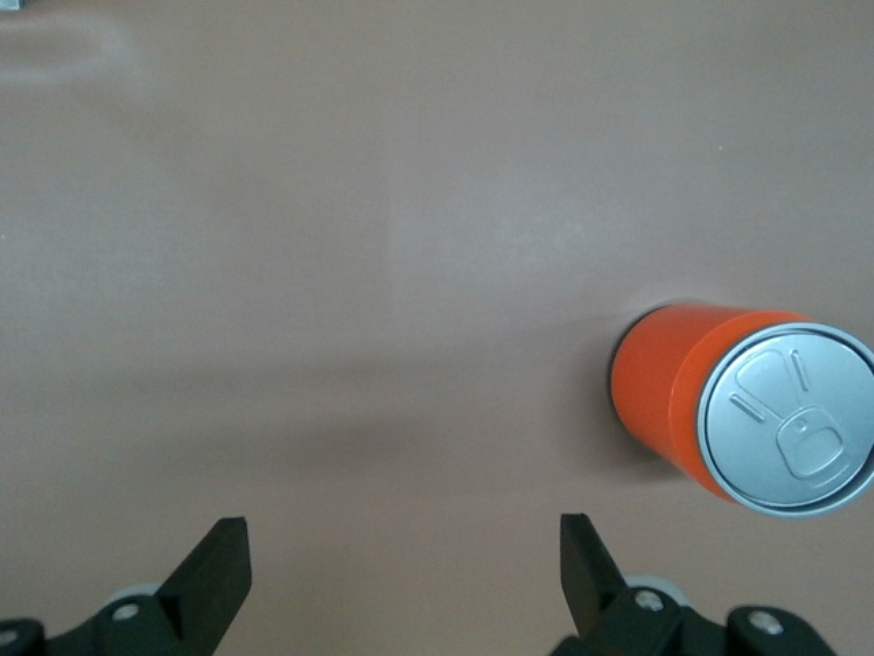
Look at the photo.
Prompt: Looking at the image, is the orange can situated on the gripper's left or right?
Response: Right

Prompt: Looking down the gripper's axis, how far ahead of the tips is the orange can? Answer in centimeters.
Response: 26.7 centimeters

